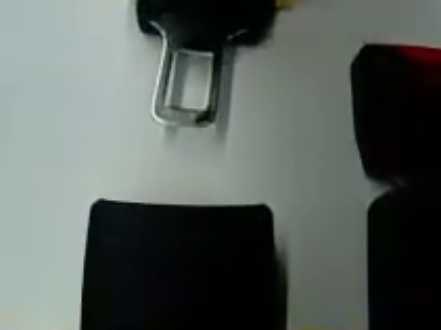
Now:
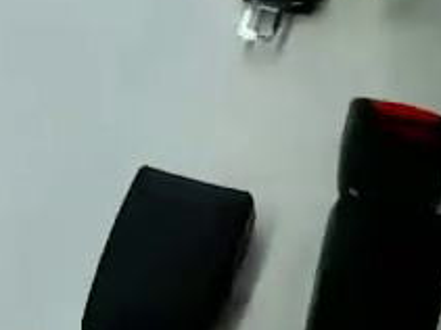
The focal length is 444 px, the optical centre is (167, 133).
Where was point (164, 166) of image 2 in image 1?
[125, 197]
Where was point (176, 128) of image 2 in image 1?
[128, 141]
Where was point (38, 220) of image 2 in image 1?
out of view
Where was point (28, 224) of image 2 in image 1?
out of view
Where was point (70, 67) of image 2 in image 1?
out of view
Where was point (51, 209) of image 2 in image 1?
out of view
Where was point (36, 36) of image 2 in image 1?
out of view
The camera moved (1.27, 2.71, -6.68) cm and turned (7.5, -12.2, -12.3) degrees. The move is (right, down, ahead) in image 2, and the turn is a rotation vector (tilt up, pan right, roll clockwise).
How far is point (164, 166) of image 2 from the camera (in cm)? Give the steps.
Match in image 1: (125, 197)
Lens distortion: small
Corrected for the turn = (125, 197) rotated by (-7.5, 12.2, 12.3) degrees = (200, 257)
Parallax in y = 257 - 166 = 91 px
Pixels from centre = 257 - 133 = 124 px
Depth = (focal length × move down - pixels from centre × move ahead) / parallax = (444 × 2.71 - 124 × (-6.68)) / 91 = (1203.24 - (-828.32)) / 91 = 2031.56 / 91 = 22.3 cm
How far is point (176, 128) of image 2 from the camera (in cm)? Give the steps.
Match in image 1: (128, 141)
Lens distortion: small
Corrected for the turn = (128, 141) rotated by (-7.5, 12.2, 12.3) degrees = (215, 201)
Parallax in y = 201 - 128 = 73 px
Pixels from centre = 201 - 133 = 68 px
Depth = (focal length × move down - pixels from centre × move ahead) / parallax = (444 × 2.71 - 68 × (-6.68)) / 73 = (1203.24 - (-454.24)) / 73 = 1657.48 / 73 = 22.7 cm
